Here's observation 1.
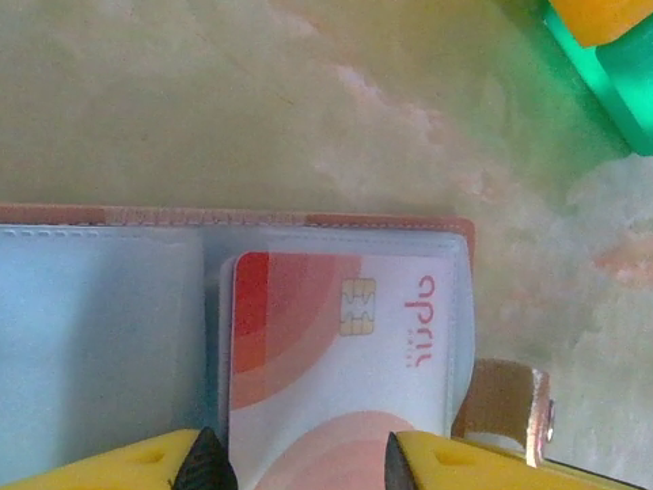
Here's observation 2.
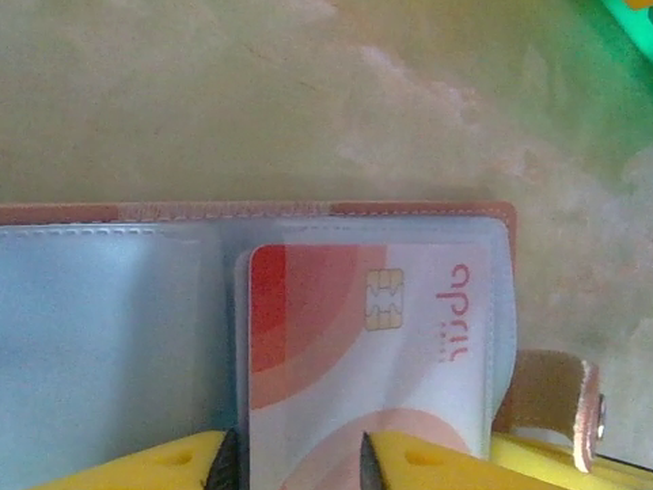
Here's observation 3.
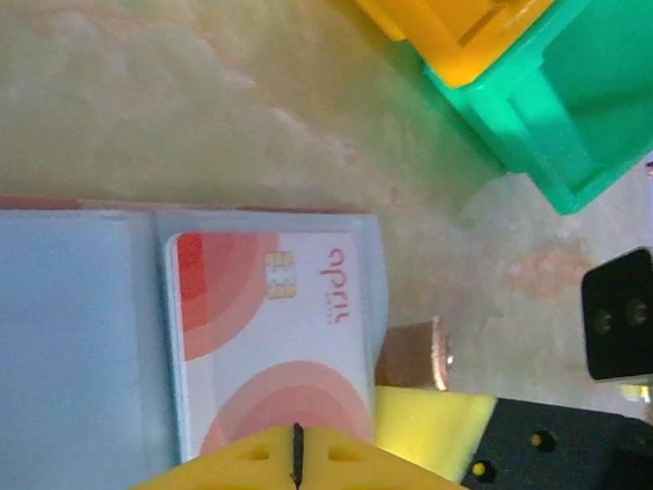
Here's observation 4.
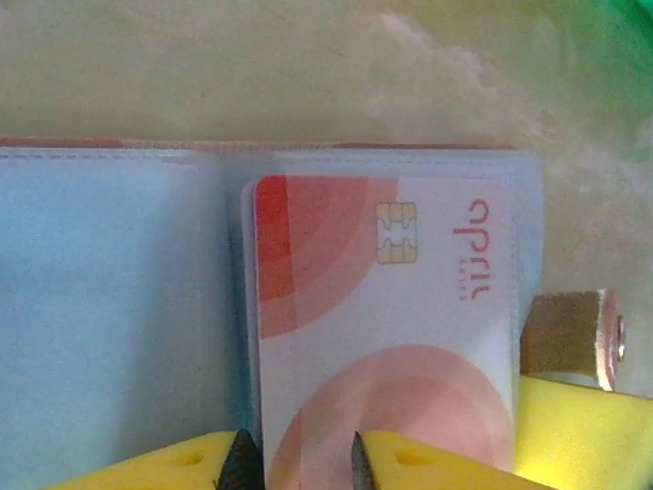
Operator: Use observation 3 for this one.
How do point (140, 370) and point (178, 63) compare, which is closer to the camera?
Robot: point (140, 370)
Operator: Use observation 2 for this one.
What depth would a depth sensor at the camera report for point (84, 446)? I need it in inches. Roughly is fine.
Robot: around 3 in
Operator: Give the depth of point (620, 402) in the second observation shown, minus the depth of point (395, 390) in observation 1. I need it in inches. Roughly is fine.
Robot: 3 in
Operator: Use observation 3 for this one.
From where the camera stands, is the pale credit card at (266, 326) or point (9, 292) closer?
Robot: point (9, 292)
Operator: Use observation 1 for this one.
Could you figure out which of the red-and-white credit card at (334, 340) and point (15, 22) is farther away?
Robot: the red-and-white credit card at (334, 340)
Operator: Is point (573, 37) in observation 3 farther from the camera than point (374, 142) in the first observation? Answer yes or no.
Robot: yes
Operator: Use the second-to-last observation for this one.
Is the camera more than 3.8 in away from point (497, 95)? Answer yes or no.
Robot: yes
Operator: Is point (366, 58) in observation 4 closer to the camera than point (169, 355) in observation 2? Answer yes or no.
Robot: no
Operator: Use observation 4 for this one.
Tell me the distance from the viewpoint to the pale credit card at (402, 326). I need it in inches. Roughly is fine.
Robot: around 4 in
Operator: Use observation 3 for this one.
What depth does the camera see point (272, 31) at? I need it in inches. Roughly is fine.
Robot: around 6 in
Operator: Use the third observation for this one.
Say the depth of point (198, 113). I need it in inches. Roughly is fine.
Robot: around 5 in
